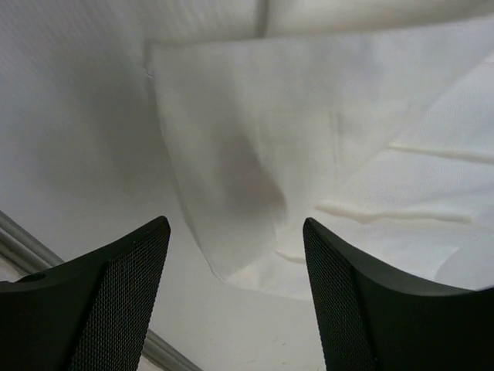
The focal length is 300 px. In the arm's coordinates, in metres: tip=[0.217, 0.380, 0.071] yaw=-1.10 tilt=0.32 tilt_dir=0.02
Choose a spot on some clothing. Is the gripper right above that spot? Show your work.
Clothing: pixel (255, 138)
Going straight down, the gripper lands at: (225, 165)
Gap right in the image ≈ 0.020 m
Gap up in the image ≈ 0.019 m
Image right, in the arm's axes = (cos(yaw), sin(yaw)) = (cos(-1.10), sin(-1.10)) = (0.454, -0.891)
Image up, in the arm's axes = (-sin(yaw), cos(yaw)) = (0.891, 0.454)
Move = gap right × image right + gap up × image up = 0.020 × (0.454, -0.891) + 0.019 × (0.891, 0.454) = (0.026, -0.009) m
New position = tip + move = (0.217, 0.380) + (0.026, -0.009) = (0.243, 0.371) m
Length of the move = √(0.026² + (-0.009)²) = 0.028 m
Lined up (within 0.02 m)? 0.028 ≥ 0.02, so no
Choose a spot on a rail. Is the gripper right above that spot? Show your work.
Rail: pixel (23, 250)
Going straight down, the gripper lands at: (225, 165)
Gap right in the image ≈ -0.148 m
Gap up in the image ≈ -0.060 m
Image right, in the arm's axes = (cos(yaw), sin(yaw)) = (cos(-1.10), sin(-1.10)) = (0.454, -0.891)
Image up, in the arm's axes = (-sin(yaw), cos(yaw)) = (0.891, 0.454)
Move = gap right × image right + gap up × image up = -0.148 × (0.454, -0.891) + (-0.060) × (0.891, 0.454) = (-0.121, 0.105) m
New position = tip + move = (0.217, 0.380) + (-0.121, 0.105) = (0.096, 0.485) m
Length of the move = √((-0.121)² + 0.105²) = 0.160 m
Lined up (within 0.02 m)? 0.160 ≥ 0.02, so no
